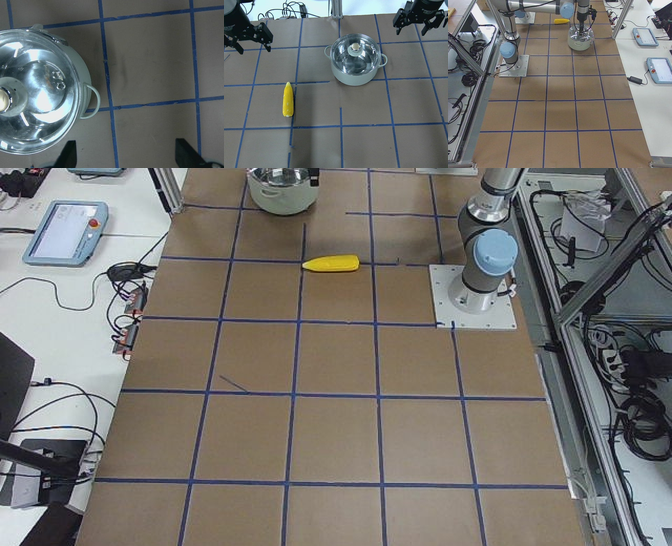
Question: What's the spatial distance between the spot at pixel (166, 67) and the lid near (35, 91)?
[A] 29 in
[B] 14 in
Answer: B

Question: how far away is the spot at pixel (166, 67) from the camera in this shot
[A] 17 in
[B] 24 in
Answer: A

Question: Which is at a greater distance from the camera, the spot at pixel (12, 156) or the lid near (35, 91)?
[A] the spot at pixel (12, 156)
[B] the lid near (35, 91)
Answer: A

Question: Range to the spot at pixel (49, 65)?
[A] 16 in
[B] 28 in
Answer: A

Question: Say the depth of the spot at pixel (130, 27).
[A] 17 in
[B] 9 in
Answer: A

